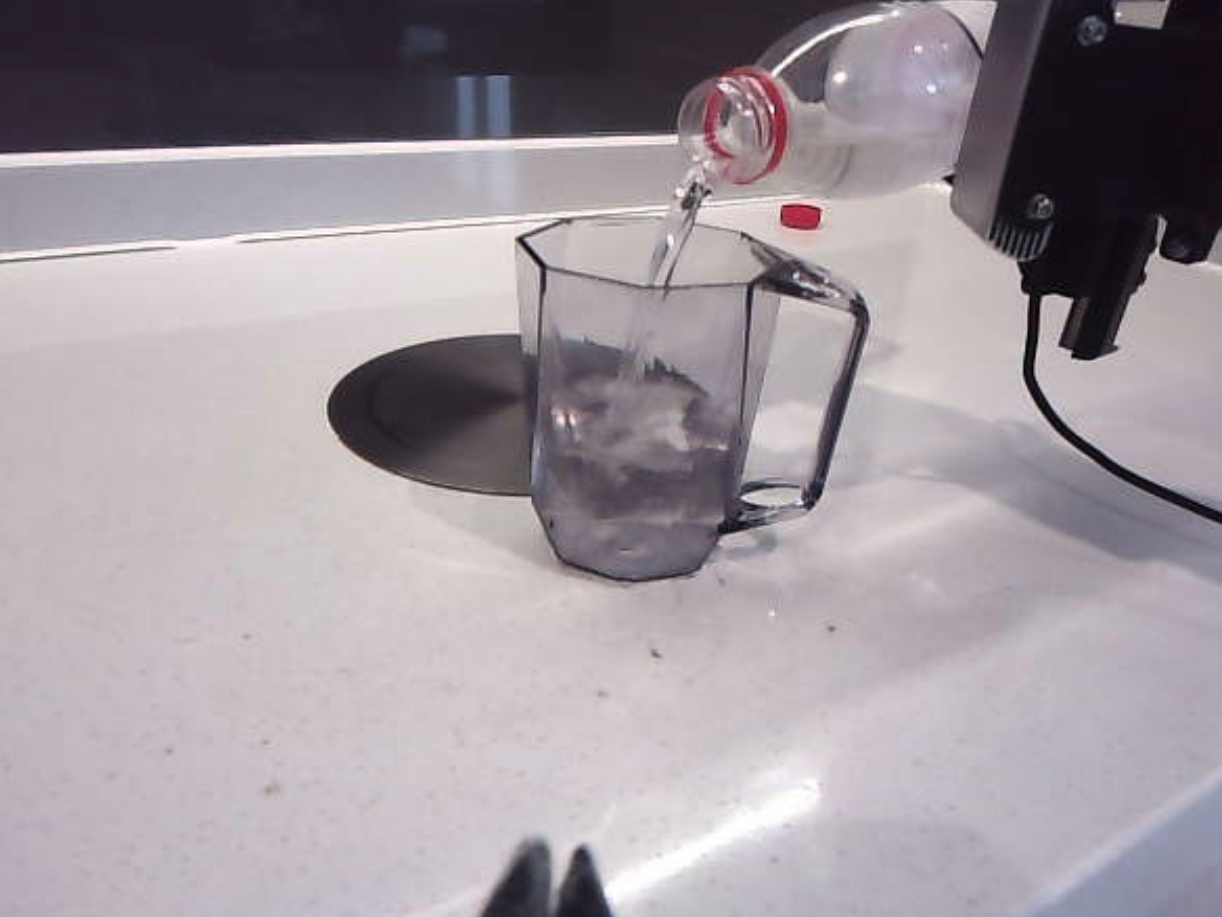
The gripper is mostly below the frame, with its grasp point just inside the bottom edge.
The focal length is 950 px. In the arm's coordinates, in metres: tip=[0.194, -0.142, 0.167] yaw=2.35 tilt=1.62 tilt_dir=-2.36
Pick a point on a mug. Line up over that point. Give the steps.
Mug: at (643, 415)
Spot straight below the gripper: below the image
Offset right in the image ~ 0.006 m
Offset up in the image ~ 0.197 m
Image right, in the arm's axes = (cos(yaw), sin(yaw)) = (cos(2.35), sin(2.35)) = (-0.703, 0.711)
Image up, in the arm's axes = (-sin(yaw), cos(yaw)) = (-0.711, -0.703)
Move = offset right * image right + offset up * image up = 0.006 * (-0.703, 0.711) + 0.197 * (-0.711, -0.703) = (-0.144, -0.134) m
Goal = tip + move = (0.194, -0.142) + (-0.144, -0.134) = (0.050, -0.276) m
Length of the move = sqrt((-0.144)**2 + (-0.134)**2) = 0.197 m
Already lined up (within 0.02 m)? 0.197 >= 0.02, so no
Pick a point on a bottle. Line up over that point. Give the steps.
Bottle: at (863, 93)
Spot straight below the gripper: below the image
Offset right in the image ~ 0.071 m
Offset up in the image ~ 0.260 m
Image right, in the arm's axes = (cos(yaw), sin(yaw)) = (cos(2.35), sin(2.35)) = (-0.703, 0.711)
Image up, in the arm's axes = (-sin(yaw), cos(yaw)) = (-0.711, -0.703)
Move = offset right * image right + offset up * image up = 0.071 * (-0.703, 0.711) + 0.260 * (-0.711, -0.703) = (-0.235, -0.132) m
Goal = tip + move = (0.194, -0.142) + (-0.235, -0.132) = (-0.041, -0.274) m
Length of the move = sqrt((-0.235)**2 + (-0.132)**2) = 0.270 m
Already lined up (within 0.02 m)? 0.270 >= 0.02, so no
